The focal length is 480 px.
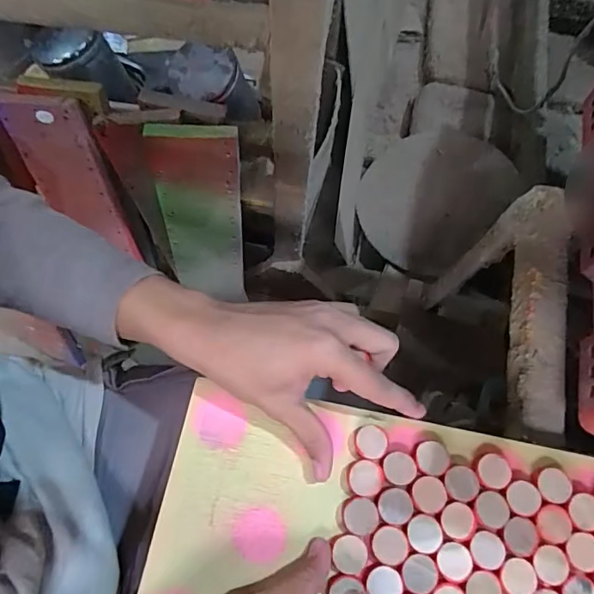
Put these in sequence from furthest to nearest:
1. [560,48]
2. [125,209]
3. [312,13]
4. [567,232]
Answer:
[560,48] → [125,209] → [567,232] → [312,13]

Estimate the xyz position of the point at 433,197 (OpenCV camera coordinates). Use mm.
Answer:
(263, -192, 930)

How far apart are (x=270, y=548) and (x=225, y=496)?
4.3 centimetres

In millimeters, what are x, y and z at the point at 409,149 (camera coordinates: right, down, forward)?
(238, -310, 1013)

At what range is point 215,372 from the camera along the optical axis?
0.29 m

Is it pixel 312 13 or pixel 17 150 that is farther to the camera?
pixel 17 150

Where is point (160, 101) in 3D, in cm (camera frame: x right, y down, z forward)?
(-13.8, -19.8, 48.7)

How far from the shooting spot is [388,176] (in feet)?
3.29

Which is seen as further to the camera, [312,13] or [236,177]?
[236,177]

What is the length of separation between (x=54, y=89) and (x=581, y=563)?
600 mm

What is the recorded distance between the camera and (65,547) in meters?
0.37

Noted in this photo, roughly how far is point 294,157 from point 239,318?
27.5 centimetres

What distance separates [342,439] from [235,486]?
7.7 centimetres

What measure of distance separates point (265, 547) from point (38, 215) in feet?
0.91

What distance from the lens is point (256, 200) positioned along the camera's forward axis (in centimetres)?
66.1

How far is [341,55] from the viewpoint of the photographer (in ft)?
2.59

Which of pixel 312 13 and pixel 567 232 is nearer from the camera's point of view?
pixel 312 13

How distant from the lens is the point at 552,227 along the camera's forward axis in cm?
40.2

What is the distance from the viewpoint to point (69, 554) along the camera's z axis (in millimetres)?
365

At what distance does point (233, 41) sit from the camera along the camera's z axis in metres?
0.39

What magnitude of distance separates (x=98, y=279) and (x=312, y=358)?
0.521 ft

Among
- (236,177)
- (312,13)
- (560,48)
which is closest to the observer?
(312,13)

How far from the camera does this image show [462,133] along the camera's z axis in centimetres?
107.9
